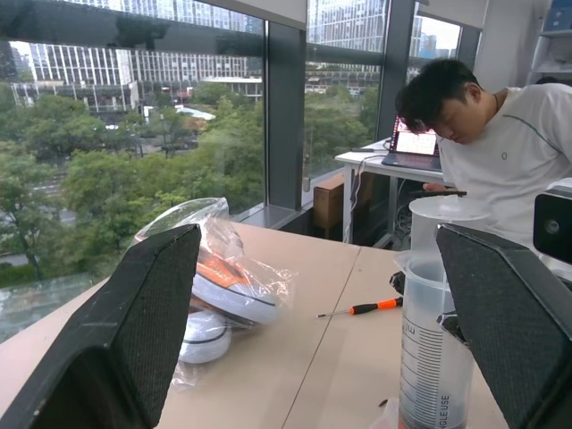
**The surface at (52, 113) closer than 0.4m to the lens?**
nope

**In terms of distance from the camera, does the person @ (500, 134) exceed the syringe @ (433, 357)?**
yep

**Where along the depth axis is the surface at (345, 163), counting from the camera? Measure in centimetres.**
approx. 168cm

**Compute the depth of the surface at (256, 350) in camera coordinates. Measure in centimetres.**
approx. 42cm

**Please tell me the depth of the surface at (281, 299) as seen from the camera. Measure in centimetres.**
approx. 46cm

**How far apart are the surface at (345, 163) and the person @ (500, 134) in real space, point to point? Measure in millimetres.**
approx. 758mm

